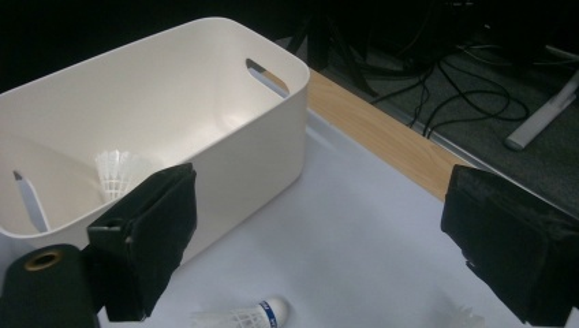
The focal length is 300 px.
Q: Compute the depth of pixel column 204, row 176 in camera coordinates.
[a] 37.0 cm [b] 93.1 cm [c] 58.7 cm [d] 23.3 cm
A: [d]
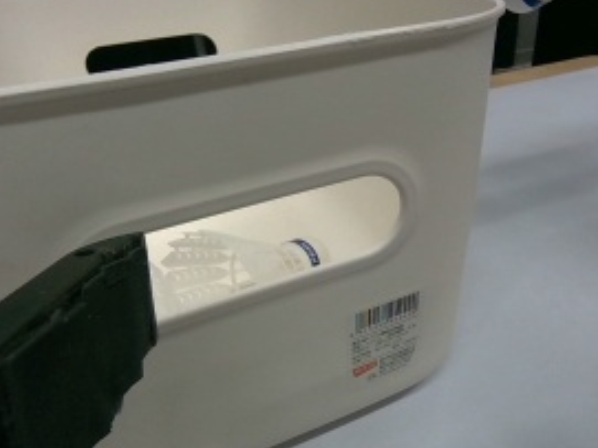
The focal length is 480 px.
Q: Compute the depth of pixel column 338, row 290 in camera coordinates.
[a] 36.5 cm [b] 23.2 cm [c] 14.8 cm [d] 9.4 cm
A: [c]
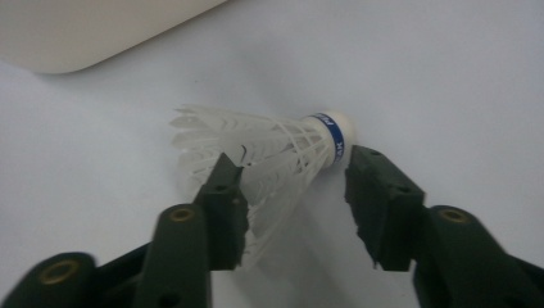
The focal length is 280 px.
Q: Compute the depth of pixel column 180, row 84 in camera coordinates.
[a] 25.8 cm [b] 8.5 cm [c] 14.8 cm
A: [c]
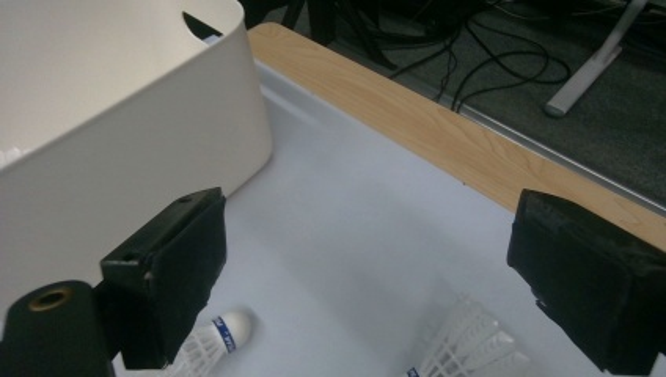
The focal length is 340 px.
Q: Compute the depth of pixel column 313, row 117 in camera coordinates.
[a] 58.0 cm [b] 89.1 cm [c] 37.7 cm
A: [c]
